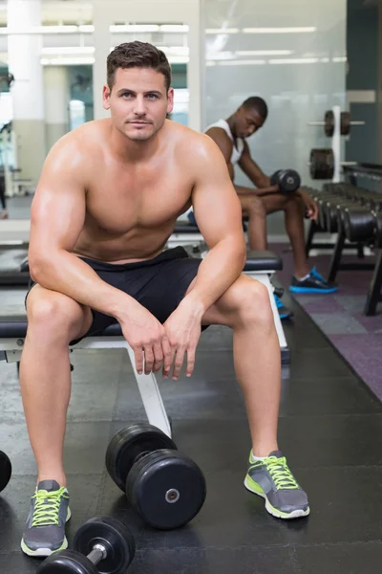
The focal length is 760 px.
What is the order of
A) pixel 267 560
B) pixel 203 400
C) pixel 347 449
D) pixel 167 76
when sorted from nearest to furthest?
pixel 267 560 < pixel 167 76 < pixel 347 449 < pixel 203 400

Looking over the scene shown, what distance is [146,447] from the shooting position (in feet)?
5.41

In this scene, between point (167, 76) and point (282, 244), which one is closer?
point (167, 76)

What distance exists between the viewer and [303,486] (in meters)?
1.73

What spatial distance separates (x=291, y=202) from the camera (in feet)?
13.0

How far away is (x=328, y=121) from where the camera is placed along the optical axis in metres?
5.54

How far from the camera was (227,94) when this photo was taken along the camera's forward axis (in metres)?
5.89

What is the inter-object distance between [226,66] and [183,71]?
346 mm

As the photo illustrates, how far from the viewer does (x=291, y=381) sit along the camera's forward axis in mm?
2590

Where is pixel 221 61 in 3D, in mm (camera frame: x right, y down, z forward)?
(233, -1739, 5875)

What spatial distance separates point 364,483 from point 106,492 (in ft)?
1.92

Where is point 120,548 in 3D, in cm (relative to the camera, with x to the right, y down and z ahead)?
(-12, 45, 130)

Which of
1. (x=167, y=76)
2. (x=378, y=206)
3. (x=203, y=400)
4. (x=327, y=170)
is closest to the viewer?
(x=167, y=76)

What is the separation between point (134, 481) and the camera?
1498 mm

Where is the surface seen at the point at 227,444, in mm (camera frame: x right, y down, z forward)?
(97, 415, 2008)

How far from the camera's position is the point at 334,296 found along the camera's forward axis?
4.02 metres

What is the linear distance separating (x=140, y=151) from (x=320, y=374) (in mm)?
1274

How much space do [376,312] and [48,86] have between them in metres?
3.89

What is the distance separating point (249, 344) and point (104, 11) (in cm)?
485

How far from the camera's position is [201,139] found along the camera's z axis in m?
1.74

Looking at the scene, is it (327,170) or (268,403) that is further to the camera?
(327,170)

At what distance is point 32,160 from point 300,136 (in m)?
2.30

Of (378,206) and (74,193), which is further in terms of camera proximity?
(378,206)
